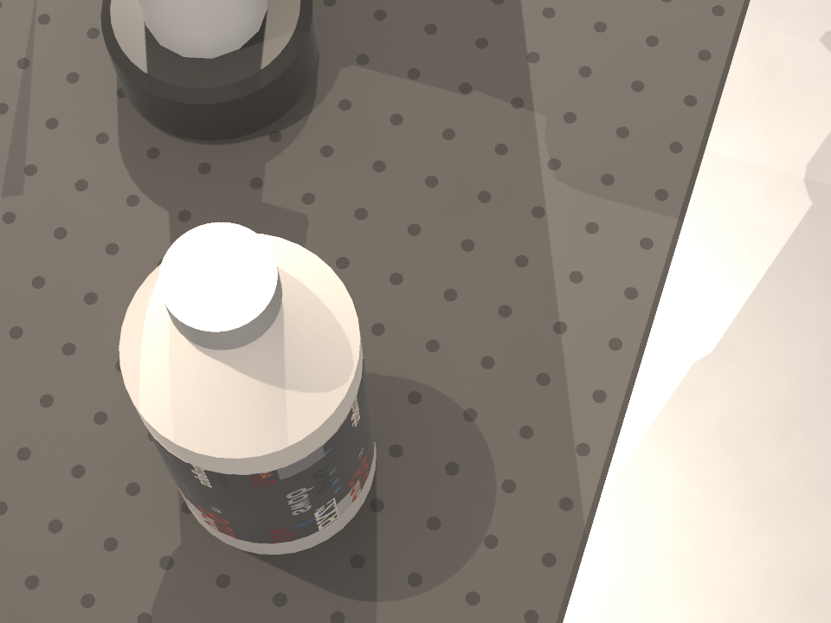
7.9in: is the bottle at x=253, y=387 farther than that from the camera?
Yes
If I'm looking through this camera, how far away is the spot at pixel x=176, y=381? In inches, please. Leave out the unit.
18.1
For the log: distance between the spot at pixel x=318, y=403 and the bottle at x=253, y=387? In inches, please. Leave out the unit.
0.8
Please report the distance between the lens and the spot at pixel x=246, y=590. In inches, please. Leave out the unit.
22.2
i need the depth for the spot at pixel x=303, y=46
In inches, please. Leave out the unit.
23.8
Compute the norm of the vector from the spot at pixel x=146, y=27 to the spot at pixel x=715, y=3. In inches, please. Leave out the unit.
8.2
distance the spot at pixel x=303, y=46 and the spot at pixel x=226, y=504
In inches, please. Leave out the unit.
6.9
How much depth separates the spot at pixel x=226, y=504 from the spot at pixel x=715, y=3? In inches, please. Leave out the unit.
5.0
